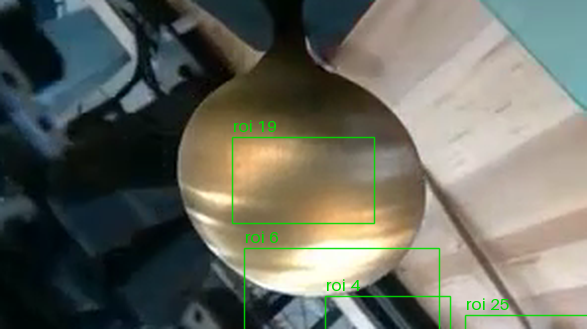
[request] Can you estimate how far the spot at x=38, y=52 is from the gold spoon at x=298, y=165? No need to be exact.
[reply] Around 19 cm
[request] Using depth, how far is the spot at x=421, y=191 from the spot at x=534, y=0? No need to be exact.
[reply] Around 12 cm
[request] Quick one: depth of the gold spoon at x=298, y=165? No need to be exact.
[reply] Around 9 cm
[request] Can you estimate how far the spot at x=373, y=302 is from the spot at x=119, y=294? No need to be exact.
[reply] Around 37 cm
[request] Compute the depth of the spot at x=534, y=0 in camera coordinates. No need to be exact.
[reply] Around 19 cm
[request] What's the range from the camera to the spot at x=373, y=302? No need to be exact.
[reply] Around 58 cm
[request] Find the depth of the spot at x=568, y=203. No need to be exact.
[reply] Around 32 cm
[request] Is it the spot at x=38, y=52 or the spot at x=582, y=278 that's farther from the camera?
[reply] The spot at x=582, y=278
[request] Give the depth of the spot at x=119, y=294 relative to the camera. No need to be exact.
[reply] Around 25 cm
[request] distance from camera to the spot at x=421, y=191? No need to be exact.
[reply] Around 10 cm
